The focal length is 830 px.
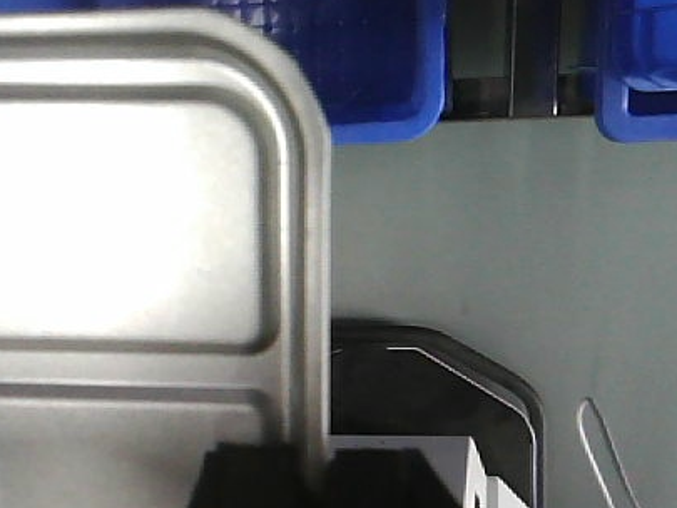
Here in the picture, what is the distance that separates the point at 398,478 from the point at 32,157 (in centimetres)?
7.6

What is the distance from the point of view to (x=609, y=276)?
94.7 centimetres

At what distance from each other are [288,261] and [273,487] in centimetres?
3.8

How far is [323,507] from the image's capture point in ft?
0.336

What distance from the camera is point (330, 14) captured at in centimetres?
80.2

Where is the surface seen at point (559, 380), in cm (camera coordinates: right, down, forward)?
(26.0, 15.0, 98.2)

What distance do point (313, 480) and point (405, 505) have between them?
0.015 metres

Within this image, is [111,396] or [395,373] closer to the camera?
[111,396]

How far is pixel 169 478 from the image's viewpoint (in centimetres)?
14.0

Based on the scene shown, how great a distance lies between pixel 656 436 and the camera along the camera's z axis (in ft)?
3.214

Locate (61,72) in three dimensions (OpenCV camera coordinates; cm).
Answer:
(-4.2, -2.8, 12.4)

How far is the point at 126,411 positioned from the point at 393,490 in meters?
0.055

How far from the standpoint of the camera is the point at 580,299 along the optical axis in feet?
3.126

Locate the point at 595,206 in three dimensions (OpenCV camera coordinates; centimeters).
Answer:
(29.0, -5.3, 94.8)

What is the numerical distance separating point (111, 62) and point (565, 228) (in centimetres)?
87.2

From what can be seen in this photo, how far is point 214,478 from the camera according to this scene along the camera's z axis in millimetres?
107

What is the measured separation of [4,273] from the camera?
5.27 inches

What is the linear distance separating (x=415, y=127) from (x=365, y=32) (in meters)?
0.219

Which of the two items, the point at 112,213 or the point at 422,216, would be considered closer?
the point at 112,213

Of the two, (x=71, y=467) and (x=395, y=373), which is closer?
(x=71, y=467)

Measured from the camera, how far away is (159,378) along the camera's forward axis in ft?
0.446
